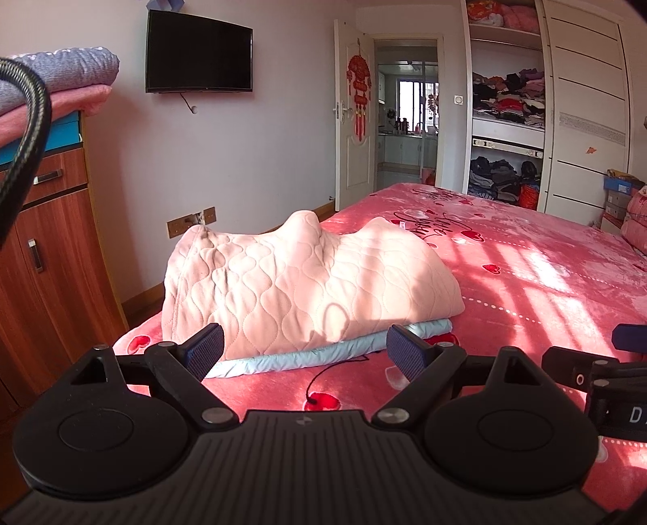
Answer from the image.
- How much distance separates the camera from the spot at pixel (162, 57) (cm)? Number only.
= 103.0
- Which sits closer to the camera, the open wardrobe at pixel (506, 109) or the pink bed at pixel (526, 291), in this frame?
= pink bed
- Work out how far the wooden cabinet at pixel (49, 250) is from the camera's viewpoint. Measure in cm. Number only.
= 56.8
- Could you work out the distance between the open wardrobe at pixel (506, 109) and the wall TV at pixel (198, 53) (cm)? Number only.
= 233.8
